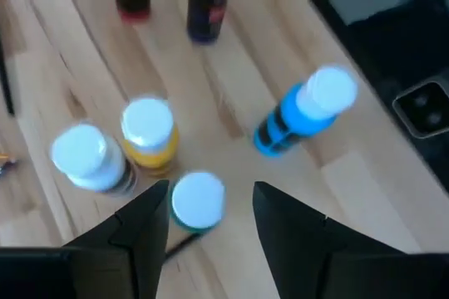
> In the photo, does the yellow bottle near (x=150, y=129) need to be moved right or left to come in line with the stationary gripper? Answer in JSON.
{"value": "right"}
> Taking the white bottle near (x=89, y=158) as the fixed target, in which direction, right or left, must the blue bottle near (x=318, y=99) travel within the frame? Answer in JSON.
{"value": "left"}
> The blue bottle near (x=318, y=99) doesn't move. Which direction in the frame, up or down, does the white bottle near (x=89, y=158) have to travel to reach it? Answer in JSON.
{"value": "up"}
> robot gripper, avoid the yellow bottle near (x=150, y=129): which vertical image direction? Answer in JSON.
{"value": "down"}
